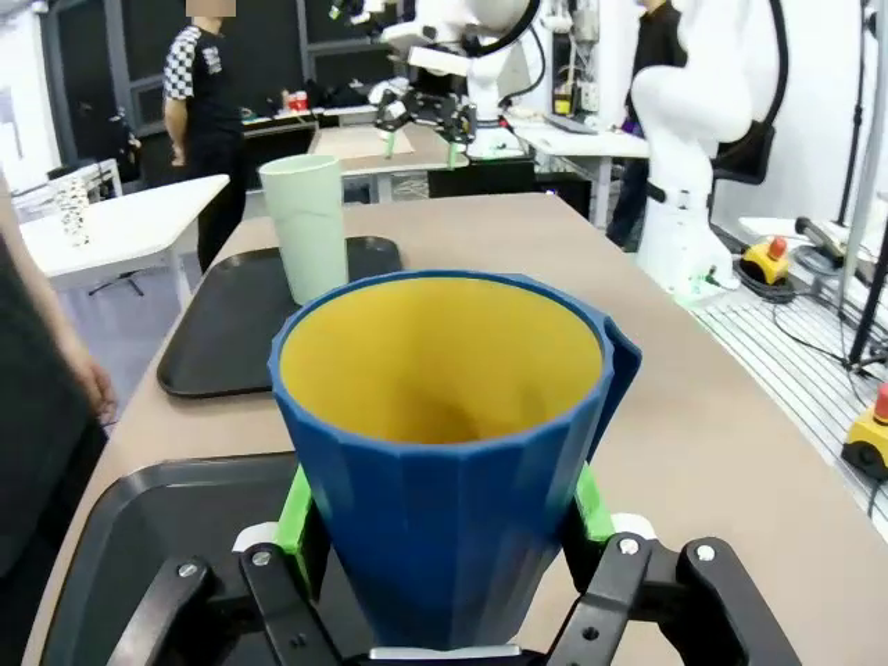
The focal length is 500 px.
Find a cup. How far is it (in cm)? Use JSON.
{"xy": [303, 183], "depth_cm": 48.0}
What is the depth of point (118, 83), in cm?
344.4
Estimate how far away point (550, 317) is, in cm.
11.9
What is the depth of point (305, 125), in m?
3.755
